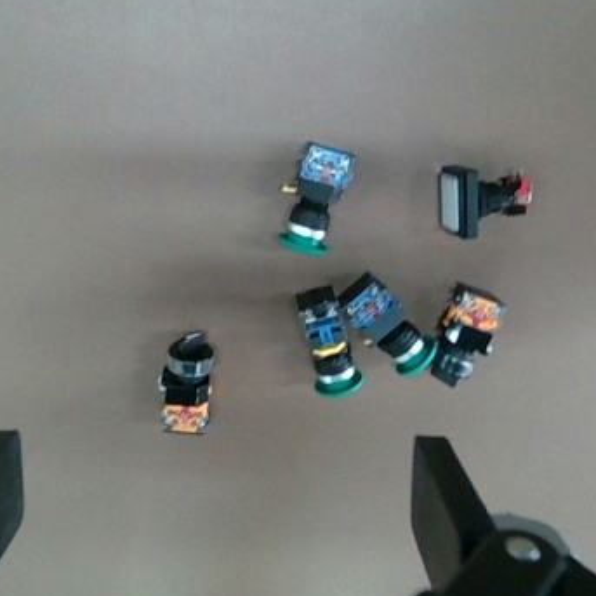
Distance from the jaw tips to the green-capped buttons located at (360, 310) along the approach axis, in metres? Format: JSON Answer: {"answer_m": 0.331}
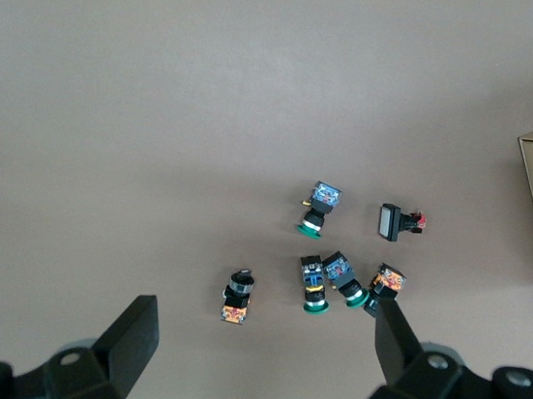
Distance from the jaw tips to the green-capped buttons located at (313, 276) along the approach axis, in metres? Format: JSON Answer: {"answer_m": 0.359}
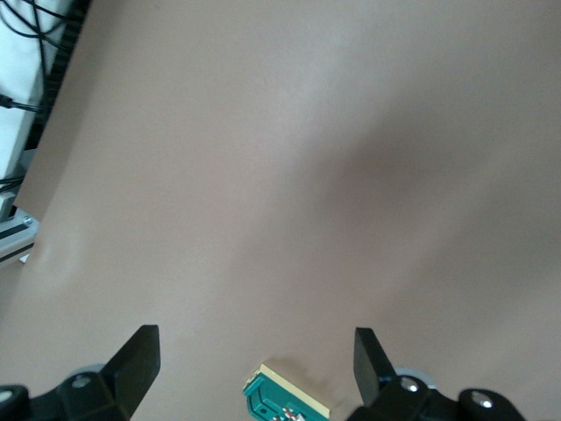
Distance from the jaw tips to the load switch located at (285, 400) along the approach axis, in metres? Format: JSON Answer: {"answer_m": 0.261}
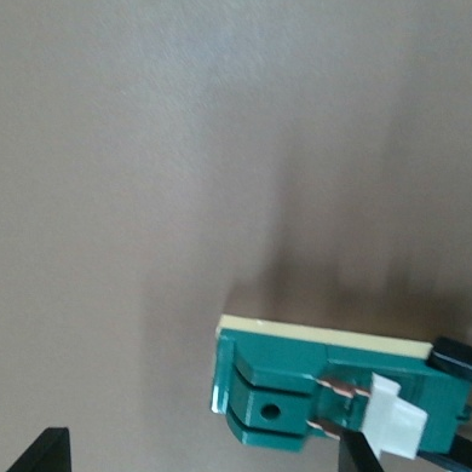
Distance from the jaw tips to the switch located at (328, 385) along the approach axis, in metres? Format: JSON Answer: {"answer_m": 0.044}
